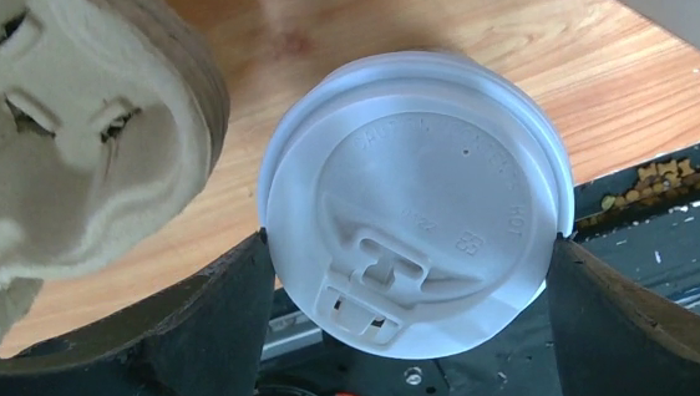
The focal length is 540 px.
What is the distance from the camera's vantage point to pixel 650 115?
23.4cm

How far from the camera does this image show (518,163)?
13.2cm

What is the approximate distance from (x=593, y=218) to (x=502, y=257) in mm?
163

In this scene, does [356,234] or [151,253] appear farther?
[151,253]

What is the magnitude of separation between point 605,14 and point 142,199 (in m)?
0.19

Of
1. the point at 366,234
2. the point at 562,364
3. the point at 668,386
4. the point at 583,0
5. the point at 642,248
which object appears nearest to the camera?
the point at 668,386

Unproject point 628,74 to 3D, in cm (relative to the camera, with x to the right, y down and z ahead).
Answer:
(12.4, -5.5, 22.4)

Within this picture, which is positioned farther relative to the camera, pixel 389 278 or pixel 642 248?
pixel 642 248

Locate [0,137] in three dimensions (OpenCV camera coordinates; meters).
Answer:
(-0.122, -0.022, 0.204)

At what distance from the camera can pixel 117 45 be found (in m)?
0.15

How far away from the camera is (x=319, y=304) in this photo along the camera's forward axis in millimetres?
156

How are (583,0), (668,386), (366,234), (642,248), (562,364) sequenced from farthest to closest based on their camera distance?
1. (642,248)
2. (583,0)
3. (366,234)
4. (562,364)
5. (668,386)

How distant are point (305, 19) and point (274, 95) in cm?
3.6

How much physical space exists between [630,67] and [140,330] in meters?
0.22

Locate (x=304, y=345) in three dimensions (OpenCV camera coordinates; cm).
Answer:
(-2.5, 8.5, 31.9)

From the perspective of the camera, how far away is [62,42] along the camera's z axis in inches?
7.80

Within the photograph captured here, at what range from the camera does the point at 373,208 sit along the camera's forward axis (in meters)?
0.14

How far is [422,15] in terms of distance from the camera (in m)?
0.22

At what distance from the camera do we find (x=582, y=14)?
212 millimetres

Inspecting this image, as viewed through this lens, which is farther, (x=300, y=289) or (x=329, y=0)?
(x=329, y=0)

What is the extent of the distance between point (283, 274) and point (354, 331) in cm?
2.7

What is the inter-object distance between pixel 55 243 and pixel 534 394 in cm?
27.6

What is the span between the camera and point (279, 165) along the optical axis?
0.461ft
